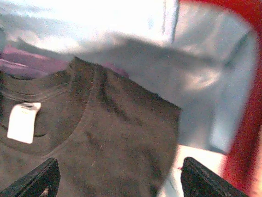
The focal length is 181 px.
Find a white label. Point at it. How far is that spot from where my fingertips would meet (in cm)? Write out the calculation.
Where the fingertips would meet: at (119, 167), depth ≈ 9.6 cm
White label: at (23, 122), depth ≈ 20.4 cm
Ahead = object depth - fingertip depth = 20.4 - 9.6 = 10.8 cm
Right of the fingertips ≈ -10.8 cm
Down from the fingertips ≈ -1.3 cm
Total distance = √(ahead² + right² + down²) = √(10.8² + (-10.8)² + (-1.3)²) = 15.3 cm
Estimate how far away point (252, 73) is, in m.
0.122
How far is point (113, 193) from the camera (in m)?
0.165
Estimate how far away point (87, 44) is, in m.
0.266
